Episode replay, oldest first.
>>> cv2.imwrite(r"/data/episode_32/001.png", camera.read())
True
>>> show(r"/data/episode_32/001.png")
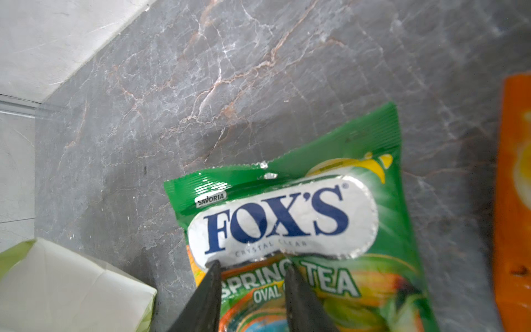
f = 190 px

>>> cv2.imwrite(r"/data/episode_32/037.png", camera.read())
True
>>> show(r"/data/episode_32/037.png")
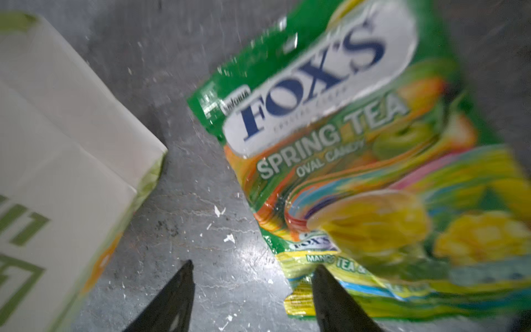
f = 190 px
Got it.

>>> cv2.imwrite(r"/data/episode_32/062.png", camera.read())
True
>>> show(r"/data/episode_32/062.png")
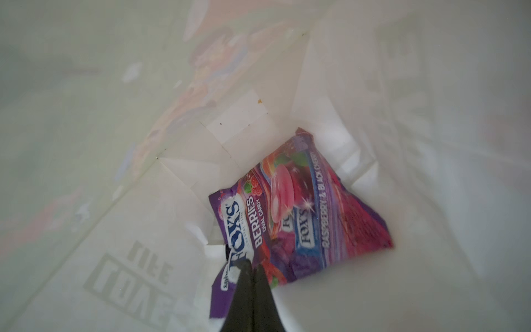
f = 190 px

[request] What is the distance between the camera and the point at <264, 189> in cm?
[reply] About 18.5 centimeters
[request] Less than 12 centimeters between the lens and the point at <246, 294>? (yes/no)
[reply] Yes
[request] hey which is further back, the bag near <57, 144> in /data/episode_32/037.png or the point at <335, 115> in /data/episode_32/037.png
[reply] The bag near <57, 144> in /data/episode_32/037.png
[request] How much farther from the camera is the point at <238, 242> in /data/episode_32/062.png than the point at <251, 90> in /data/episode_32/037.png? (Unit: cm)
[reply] 7.9 centimeters
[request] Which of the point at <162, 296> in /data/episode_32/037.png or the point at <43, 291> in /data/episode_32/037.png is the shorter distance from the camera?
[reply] The point at <162, 296> in /data/episode_32/037.png
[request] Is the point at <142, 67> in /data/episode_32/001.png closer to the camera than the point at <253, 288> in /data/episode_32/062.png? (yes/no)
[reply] No
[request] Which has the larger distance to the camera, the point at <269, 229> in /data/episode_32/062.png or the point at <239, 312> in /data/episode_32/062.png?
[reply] The point at <269, 229> in /data/episode_32/062.png
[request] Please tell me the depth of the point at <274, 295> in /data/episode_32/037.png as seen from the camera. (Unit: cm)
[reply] About 15.1 centimeters
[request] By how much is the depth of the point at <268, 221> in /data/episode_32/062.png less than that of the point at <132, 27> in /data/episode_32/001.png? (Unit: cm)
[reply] 5.8 centimeters
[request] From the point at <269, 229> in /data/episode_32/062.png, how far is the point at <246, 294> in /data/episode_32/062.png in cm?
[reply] About 9.9 centimeters
